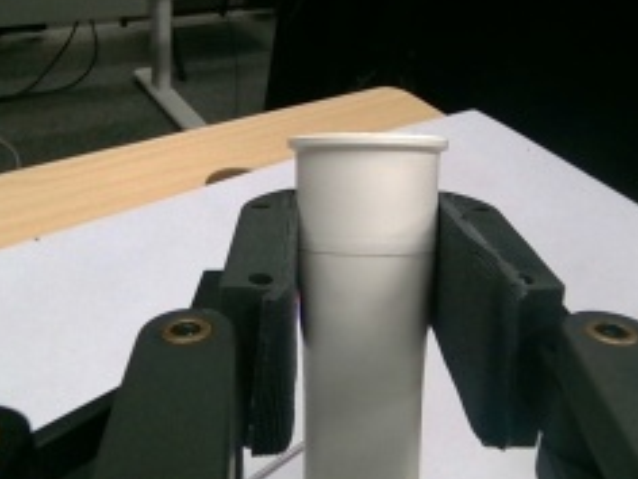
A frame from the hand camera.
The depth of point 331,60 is 50 in.
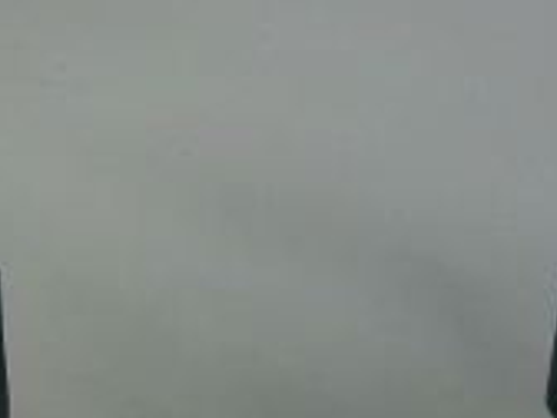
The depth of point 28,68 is 8 in.
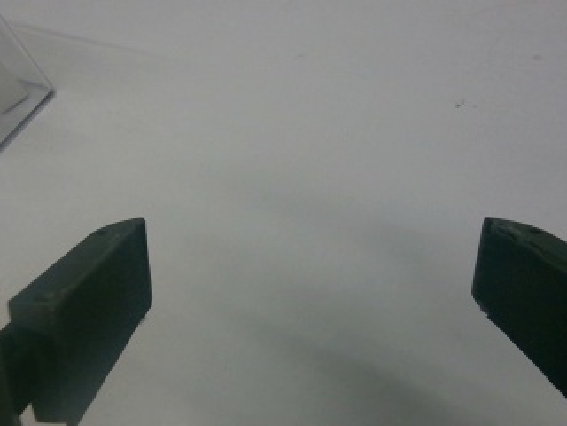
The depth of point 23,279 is 6 in.
